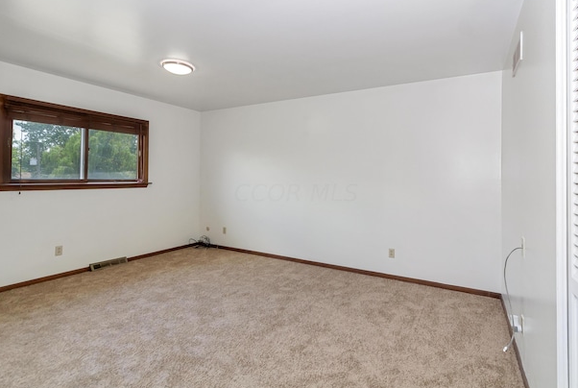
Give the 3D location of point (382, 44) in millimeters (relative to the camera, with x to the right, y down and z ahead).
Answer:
(801, -1276, 2469)

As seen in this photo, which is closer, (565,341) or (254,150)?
(565,341)

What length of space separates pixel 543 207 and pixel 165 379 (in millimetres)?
2259

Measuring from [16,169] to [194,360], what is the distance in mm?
2950

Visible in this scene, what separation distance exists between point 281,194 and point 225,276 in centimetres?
145

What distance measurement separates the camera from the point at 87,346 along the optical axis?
2.11 meters

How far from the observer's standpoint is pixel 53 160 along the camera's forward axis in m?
3.50

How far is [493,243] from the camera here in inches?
119

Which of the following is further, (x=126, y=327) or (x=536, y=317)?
(x=126, y=327)

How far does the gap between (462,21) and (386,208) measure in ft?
6.83

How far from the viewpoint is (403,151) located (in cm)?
346

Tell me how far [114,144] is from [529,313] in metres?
4.72

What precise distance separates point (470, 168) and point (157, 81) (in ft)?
12.2

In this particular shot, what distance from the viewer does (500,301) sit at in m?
2.90

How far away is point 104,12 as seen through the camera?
207cm

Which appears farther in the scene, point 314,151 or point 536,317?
point 314,151

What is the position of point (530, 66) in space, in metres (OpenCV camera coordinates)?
(1.42, -0.75, 1.68)

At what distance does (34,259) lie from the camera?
3.36 metres

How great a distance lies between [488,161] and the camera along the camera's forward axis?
3.01m

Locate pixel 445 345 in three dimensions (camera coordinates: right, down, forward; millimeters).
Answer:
(1140, 1103, 2114)

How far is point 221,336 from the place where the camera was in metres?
2.24

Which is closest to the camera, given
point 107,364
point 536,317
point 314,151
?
point 536,317

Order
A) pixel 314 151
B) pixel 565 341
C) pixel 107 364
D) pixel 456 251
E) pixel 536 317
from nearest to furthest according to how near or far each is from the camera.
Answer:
pixel 565 341 → pixel 536 317 → pixel 107 364 → pixel 456 251 → pixel 314 151
